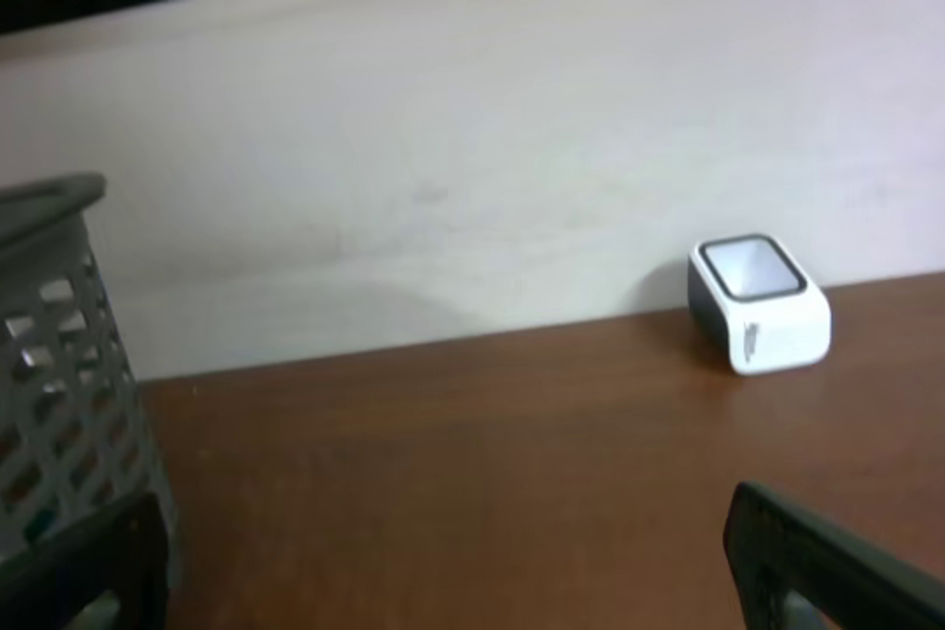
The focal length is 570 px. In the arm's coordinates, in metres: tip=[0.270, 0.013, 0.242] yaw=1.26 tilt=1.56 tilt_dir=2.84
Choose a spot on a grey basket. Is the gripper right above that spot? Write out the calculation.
Grey basket: at (21, 445)
Going straight down, the gripper lands: below the picture
Offset right in the picture ~ -0.216 m
Offset up in the picture ~ 0.140 m
Picture right, in the arm's axes = (cos(yaw), sin(yaw)) = (cos(1.26), sin(1.26)) = (0.306, 0.952)
Picture up, in the arm's axes = (-sin(yaw), cos(yaw)) = (-0.952, 0.306)
Move = offset right * picture right + offset up * picture up = -0.216 * (0.306, 0.952) + 0.140 * (-0.952, 0.306) = (-0.199, -0.163) m
Target = tip + move = (0.270, 0.013) + (-0.199, -0.163) = (0.071, -0.150) m
Length of the move = sqrt((-0.199)**2 + (-0.163)**2) = 0.257 m
Lined up (within 0.02 m)? 0.257 >= 0.02, so no
